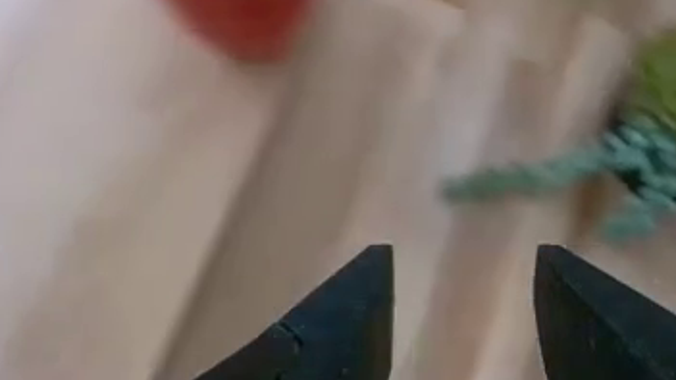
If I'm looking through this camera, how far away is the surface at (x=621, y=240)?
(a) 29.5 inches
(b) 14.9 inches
b

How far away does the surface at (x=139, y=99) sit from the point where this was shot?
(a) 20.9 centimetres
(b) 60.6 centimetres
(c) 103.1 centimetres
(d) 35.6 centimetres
d

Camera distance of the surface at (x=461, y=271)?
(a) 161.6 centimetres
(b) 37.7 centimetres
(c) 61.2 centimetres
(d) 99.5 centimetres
b

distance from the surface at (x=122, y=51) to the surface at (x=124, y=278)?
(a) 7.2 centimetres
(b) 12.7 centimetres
b

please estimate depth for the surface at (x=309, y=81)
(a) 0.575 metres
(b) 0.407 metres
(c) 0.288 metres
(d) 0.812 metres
b

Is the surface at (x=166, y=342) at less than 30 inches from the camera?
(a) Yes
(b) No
a

